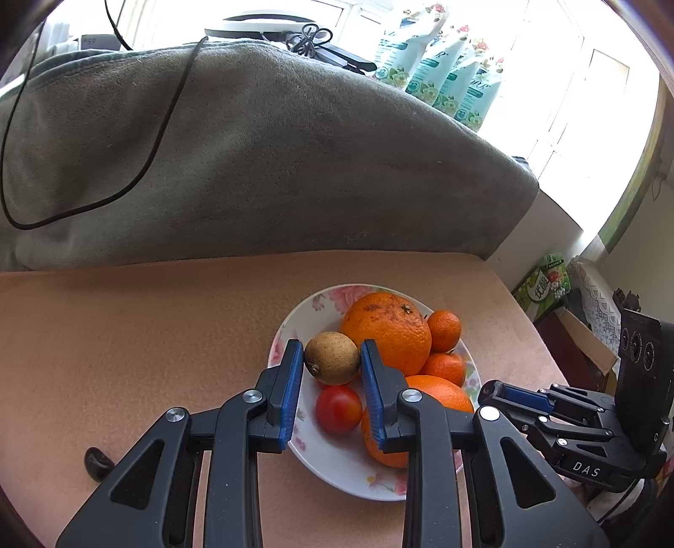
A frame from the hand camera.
Let me know the depth of point (x=386, y=212). Use a full sentence.
Answer: As far as I can tell, point (x=386, y=212) is 25.8 centimetres from the camera.
Let me know the depth of point (x=185, y=327). Use a full sentence.
Answer: As far as I can tell, point (x=185, y=327) is 18.0 centimetres from the camera.
Let me know the depth of point (x=478, y=154). Use a full sentence.
Answer: As far as I can tell, point (x=478, y=154) is 23.8 centimetres from the camera.
Let me know the depth of point (x=202, y=159). Use a full sentence.
Answer: As far as I can tell, point (x=202, y=159) is 14.7 centimetres from the camera.
Let me know the depth of point (x=330, y=360). Use a full sentence.
Answer: As far as I can tell, point (x=330, y=360) is 10.9 centimetres from the camera.
